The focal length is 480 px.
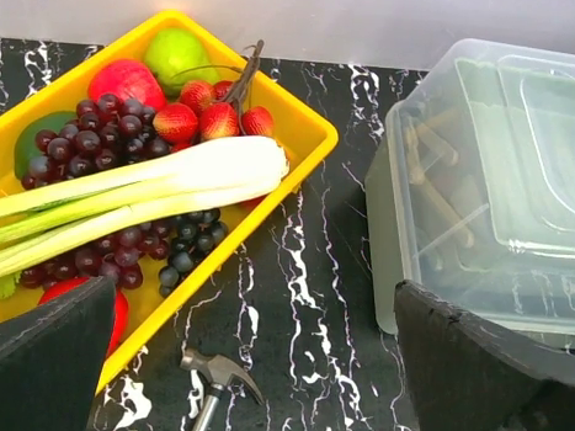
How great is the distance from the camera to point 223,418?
41.3 centimetres

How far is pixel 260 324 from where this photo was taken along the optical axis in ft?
1.504

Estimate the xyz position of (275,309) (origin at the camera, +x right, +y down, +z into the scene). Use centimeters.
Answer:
(-1.3, 9.2, 46.9)

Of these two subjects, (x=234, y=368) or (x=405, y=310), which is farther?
(x=234, y=368)

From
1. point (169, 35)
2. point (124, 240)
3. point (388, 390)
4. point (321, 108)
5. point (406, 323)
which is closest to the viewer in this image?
point (406, 323)

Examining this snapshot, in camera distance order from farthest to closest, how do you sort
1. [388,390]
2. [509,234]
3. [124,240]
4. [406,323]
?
1. [388,390]
2. [124,240]
3. [509,234]
4. [406,323]

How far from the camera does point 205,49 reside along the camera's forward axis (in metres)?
0.525

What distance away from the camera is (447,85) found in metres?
0.392

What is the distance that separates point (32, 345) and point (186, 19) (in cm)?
50.8

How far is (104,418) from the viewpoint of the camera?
391 mm

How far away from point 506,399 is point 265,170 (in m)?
0.366

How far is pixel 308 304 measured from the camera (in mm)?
479

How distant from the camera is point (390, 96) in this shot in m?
0.634

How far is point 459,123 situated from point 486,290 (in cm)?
12.6

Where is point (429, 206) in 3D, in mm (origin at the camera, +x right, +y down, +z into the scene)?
(113, -7, 392)

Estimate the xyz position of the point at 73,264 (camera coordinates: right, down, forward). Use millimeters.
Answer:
(-182, 41, 394)

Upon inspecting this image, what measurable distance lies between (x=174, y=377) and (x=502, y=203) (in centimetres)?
30.2

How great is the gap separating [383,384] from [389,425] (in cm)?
3.6

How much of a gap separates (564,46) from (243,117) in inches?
18.00

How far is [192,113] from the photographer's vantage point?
1.458 ft

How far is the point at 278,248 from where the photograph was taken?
1.641 feet

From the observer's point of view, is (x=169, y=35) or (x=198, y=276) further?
(x=169, y=35)

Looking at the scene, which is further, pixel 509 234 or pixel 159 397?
pixel 159 397
